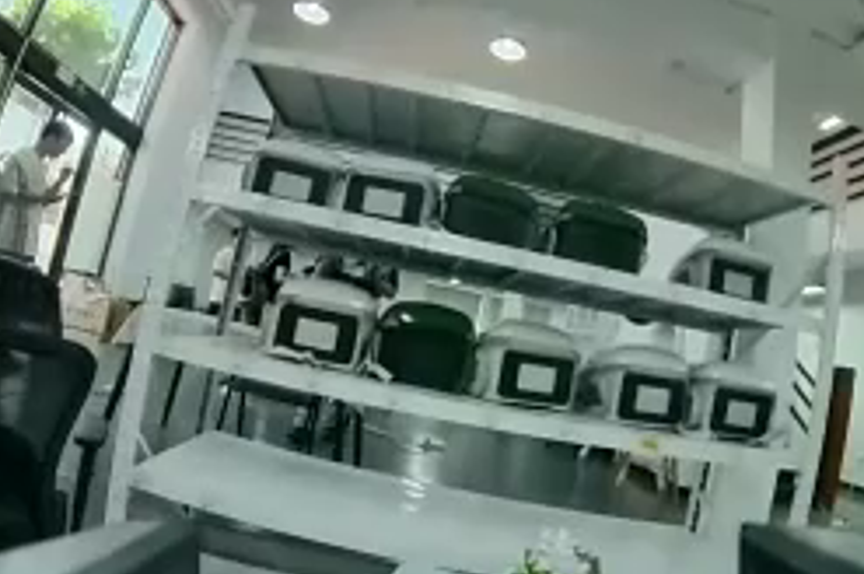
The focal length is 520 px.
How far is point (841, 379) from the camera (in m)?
3.990
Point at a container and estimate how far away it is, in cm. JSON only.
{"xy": [589, 232], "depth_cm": 153.0}
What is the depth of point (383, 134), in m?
1.837
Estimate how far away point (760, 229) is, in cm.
193.2
